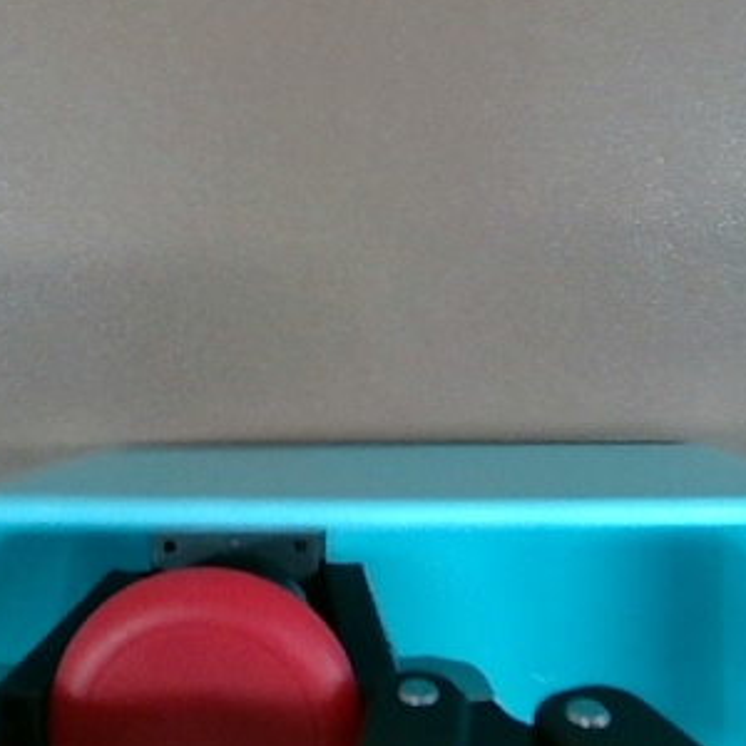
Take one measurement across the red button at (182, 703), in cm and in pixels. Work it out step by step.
True size ≈ 3.7 cm
Opposite edges: (50, 703), (359, 703)
Size in pixels = 359 − 50 = 309 px
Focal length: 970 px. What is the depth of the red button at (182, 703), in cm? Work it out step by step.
Depth = focal length × true size / size in pixels = 970 × 3.7 / 309 = 11.6 cm
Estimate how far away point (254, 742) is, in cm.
11.3
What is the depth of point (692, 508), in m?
0.12
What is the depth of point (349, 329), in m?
0.20
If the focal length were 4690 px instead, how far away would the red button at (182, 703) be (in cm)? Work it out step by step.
Depth = focal length × true size / size in pixels = 4690 × 3.7 / 309 = 56.2 cm
